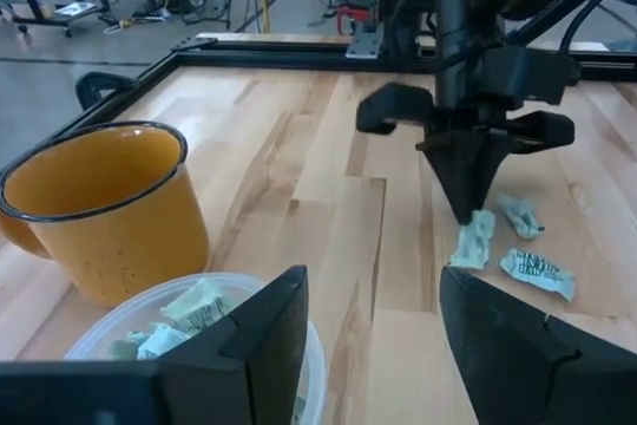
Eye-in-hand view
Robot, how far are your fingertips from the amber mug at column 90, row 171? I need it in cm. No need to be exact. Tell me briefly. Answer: About 26 centimeters straight-line.
